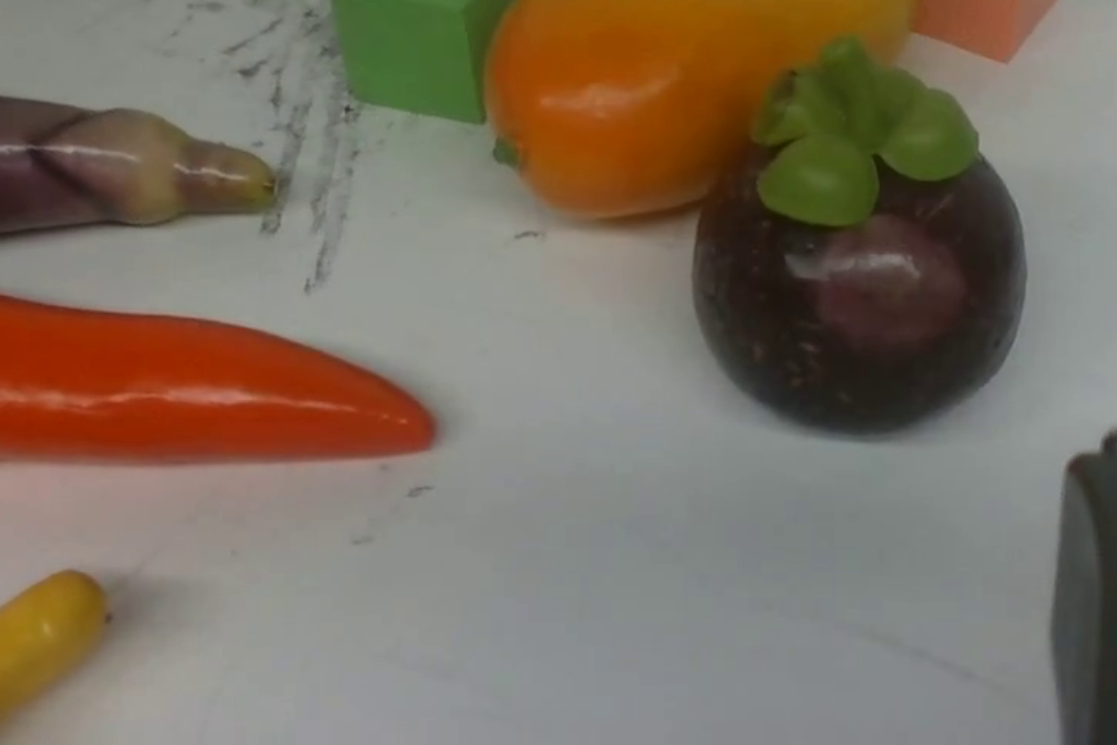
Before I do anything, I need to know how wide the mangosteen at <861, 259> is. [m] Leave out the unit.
0.060
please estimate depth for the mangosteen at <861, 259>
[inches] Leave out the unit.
9.3
